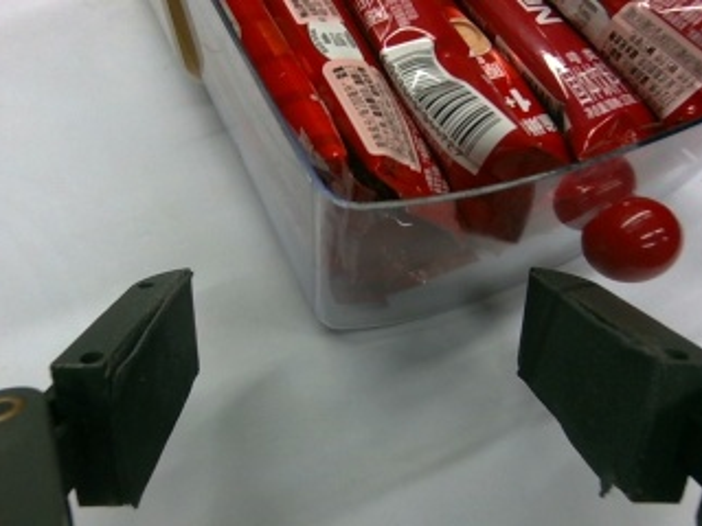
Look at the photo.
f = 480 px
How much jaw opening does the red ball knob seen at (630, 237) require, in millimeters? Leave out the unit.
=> 17
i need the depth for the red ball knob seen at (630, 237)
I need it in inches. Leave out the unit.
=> 3.6
